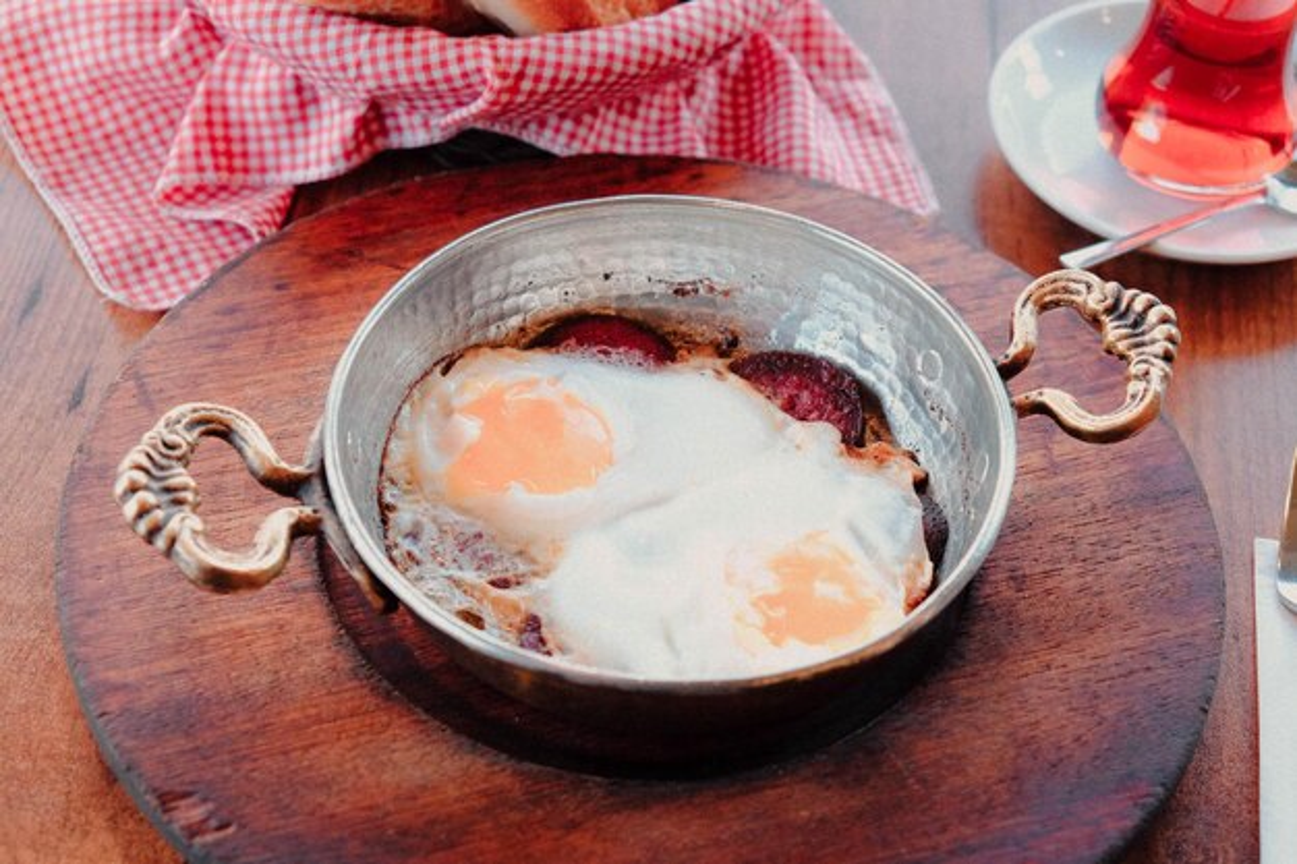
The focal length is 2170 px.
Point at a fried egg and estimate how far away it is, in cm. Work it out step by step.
Location: (649, 514)
Edge pixels: (388, 452), (927, 581)
Span in the image = sqrt((927 - 388)^2 + (581 - 452)^2) = 554 px
Actual span: about 13.5 cm
Distance = focal length * actual span / span in the image = 2170 * 13.5 / 554 = 52.9 cm
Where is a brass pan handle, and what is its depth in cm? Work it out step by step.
Location: (177, 498)
Edge pixels: (139, 442), (286, 562)
Span in the image = sqrt((286 - 139)^2 + (562 - 442)^2) = 190 px
Actual span: about 4.1 cm
Distance = focal length * actual span / span in the image = 2170 * 4.1 / 190 = 46.8 cm
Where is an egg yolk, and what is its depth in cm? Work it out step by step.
Location: (529, 442)
Edge pixels: (456, 456), (610, 432)
Span in the image = sqrt((610 - 456)^2 + (456 - 432)^2) = 156 px
Actual span: about 3.9 cm
Distance = focal length * actual span / span in the image = 2170 * 3.9 / 156 = 54.2 cm
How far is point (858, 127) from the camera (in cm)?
69.5
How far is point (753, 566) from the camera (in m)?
0.512
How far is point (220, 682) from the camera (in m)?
0.501
